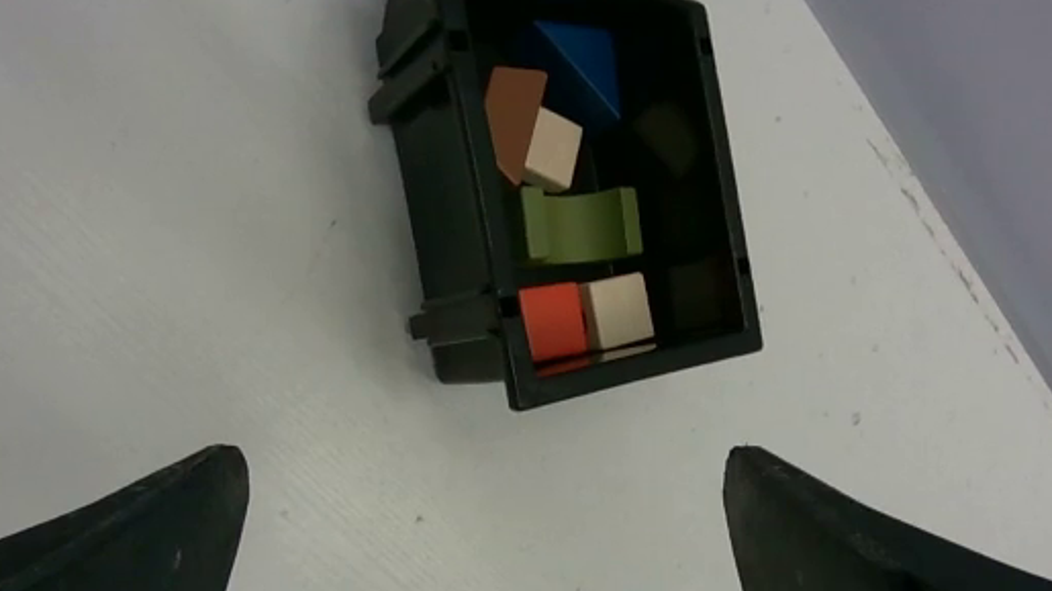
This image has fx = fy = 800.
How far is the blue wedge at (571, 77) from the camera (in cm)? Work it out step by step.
True span: about 4.0 cm
Edges: (567, 23), (575, 119)
Span in the image = sqrt((575 - 567)^2 + (119 - 23)^2) = 96 px
Depth = focal length * true span / span in the image = 800 * 4.0 / 96 = 33.3 cm
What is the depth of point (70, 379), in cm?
26.6
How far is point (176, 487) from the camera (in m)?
0.122
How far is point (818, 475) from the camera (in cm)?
45.1
